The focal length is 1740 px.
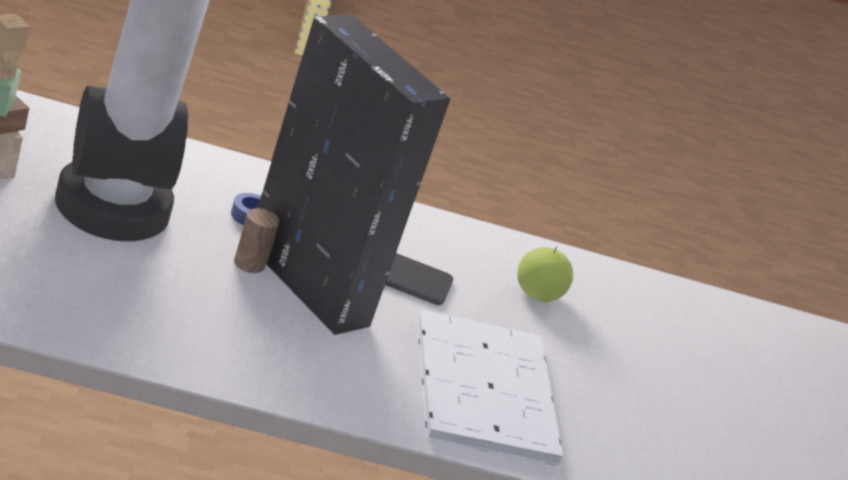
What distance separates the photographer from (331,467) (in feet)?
9.806

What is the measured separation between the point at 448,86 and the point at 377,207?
246.3 cm

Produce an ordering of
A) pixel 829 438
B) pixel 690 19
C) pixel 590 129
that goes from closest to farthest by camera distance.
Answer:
pixel 829 438, pixel 590 129, pixel 690 19

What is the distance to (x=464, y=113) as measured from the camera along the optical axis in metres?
4.250

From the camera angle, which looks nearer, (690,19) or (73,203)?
(73,203)

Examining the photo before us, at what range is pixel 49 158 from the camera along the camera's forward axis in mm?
2133

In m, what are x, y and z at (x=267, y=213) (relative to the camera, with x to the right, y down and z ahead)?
(-0.184, -0.031, 2.047)

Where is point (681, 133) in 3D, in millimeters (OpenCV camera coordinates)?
(668, -276, 4525)

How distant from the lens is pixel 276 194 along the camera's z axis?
204.4 centimetres

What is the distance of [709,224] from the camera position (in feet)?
13.615

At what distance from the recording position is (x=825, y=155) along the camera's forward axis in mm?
4681

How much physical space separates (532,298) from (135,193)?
20.17 inches

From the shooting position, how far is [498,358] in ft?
6.678

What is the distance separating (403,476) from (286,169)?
1125mm

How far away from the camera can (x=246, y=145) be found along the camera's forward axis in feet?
12.495

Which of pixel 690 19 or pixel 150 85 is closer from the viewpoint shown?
pixel 150 85

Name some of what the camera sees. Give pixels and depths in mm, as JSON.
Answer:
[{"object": "book", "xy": [487, 388], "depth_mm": 1979}, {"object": "cylinder", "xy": [256, 240], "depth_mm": 2031}]

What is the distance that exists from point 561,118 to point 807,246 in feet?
2.252
